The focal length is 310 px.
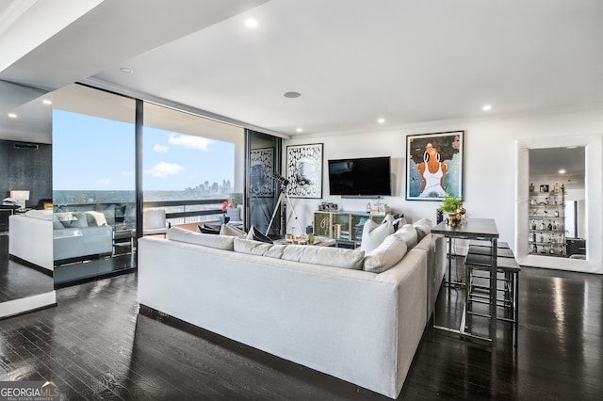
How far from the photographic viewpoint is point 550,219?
476 cm

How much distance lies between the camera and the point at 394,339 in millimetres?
1611

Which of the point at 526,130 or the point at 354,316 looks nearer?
the point at 354,316

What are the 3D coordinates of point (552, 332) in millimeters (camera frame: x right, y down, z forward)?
(2055, 1083, 2504)

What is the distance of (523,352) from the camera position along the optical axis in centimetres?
221

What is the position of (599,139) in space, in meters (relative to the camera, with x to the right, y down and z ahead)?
(4.28, -0.87, 4.39)

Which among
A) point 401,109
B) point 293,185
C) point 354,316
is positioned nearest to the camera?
point 354,316

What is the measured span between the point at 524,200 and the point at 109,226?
6.11m

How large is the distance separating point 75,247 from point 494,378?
443 centimetres

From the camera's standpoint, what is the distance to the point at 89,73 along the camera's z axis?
268 centimetres

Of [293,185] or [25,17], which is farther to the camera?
[293,185]

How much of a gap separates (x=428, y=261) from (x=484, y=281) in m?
1.82

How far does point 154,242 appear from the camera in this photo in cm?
278

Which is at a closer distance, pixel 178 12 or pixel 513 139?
pixel 178 12

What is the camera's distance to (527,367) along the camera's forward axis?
2.02 m

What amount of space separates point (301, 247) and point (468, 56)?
2425mm

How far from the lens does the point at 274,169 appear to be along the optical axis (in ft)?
22.9

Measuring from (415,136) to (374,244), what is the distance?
3.47m

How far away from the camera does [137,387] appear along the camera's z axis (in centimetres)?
177

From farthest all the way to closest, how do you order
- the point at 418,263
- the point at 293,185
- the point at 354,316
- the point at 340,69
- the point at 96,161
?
the point at 293,185, the point at 96,161, the point at 340,69, the point at 418,263, the point at 354,316

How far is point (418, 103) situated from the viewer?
437 cm

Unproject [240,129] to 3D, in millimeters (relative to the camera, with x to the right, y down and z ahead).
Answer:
(-1226, -1435, 6172)

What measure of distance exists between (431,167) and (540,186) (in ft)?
5.28
